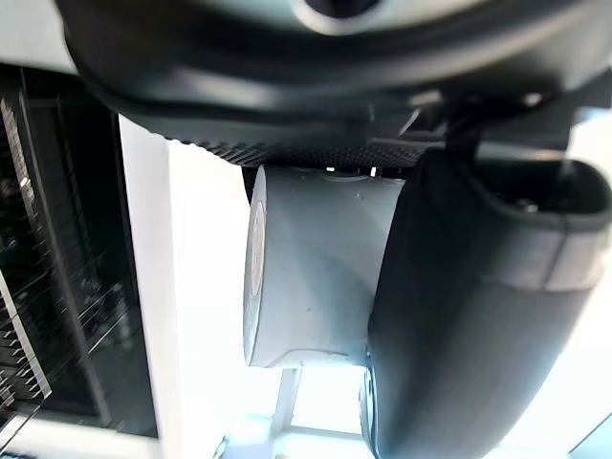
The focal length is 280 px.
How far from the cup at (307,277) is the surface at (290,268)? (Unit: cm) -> around 0.5 cm
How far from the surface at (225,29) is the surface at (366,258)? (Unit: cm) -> around 6.1 cm
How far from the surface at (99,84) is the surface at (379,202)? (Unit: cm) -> around 7.3 cm
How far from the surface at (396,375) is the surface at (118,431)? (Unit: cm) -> around 63.4 cm
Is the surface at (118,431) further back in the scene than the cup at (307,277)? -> yep
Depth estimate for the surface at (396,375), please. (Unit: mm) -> around 64 mm
